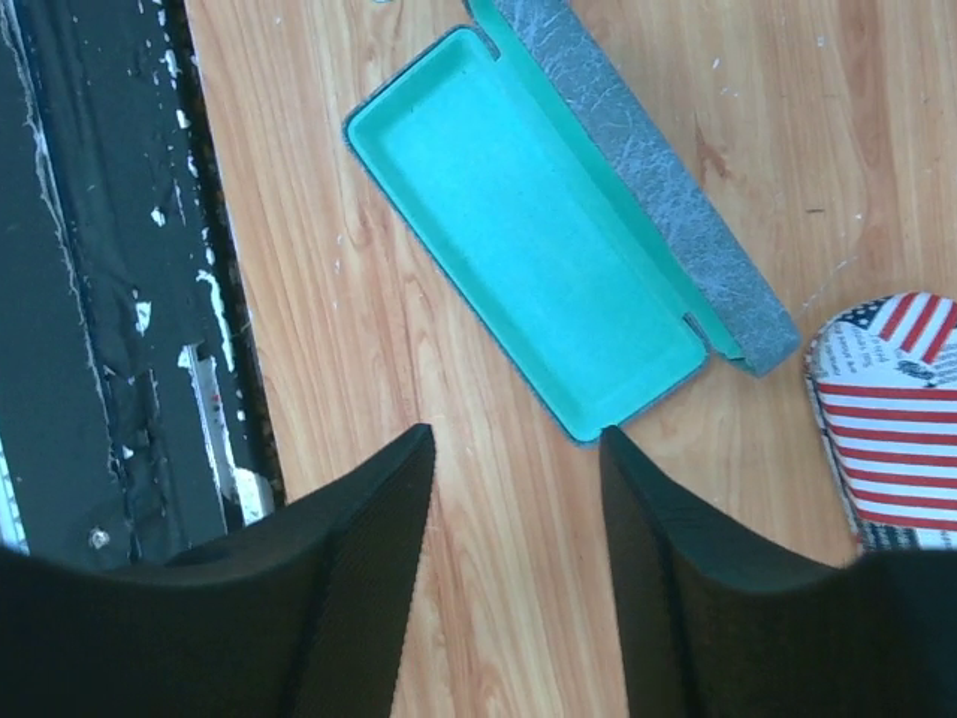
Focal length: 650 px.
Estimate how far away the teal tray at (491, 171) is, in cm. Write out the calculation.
True size ≈ 16.4 cm
Opposite edges: (413, 65), (658, 397)
Size in the image = √((658 − 413)² + (397 − 65)²) = 413 px
Distance = focal length × true size / size in the image = 650 × 16.4 / 413 = 25.8 cm
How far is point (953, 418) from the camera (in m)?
0.223
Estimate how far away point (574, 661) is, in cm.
28.5
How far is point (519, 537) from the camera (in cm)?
28.1
